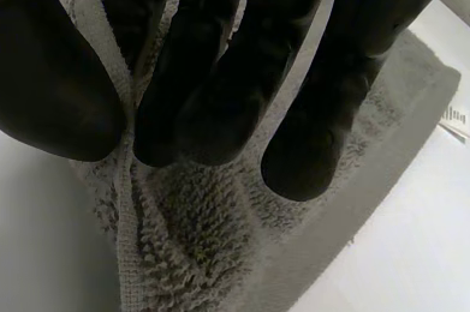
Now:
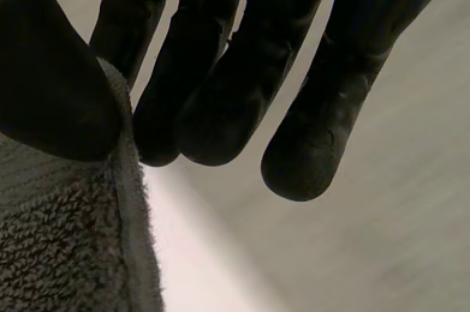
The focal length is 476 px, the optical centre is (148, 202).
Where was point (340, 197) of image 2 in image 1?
out of view
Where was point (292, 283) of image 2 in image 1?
out of view
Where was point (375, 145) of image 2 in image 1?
out of view
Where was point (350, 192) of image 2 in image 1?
out of view
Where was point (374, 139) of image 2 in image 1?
out of view
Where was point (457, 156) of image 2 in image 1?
out of view
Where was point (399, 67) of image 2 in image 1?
out of view
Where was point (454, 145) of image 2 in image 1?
out of view
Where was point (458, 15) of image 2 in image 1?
out of view
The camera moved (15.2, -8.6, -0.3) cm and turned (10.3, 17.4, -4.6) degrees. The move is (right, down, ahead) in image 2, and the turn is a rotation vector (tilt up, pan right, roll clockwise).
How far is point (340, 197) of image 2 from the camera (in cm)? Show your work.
In image 1: out of view, so can't triangulate
Depth by eye ≈ 57.9 cm
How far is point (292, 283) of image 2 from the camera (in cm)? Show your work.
In image 1: out of view, so can't triangulate
Depth by eye ≈ 61.8 cm
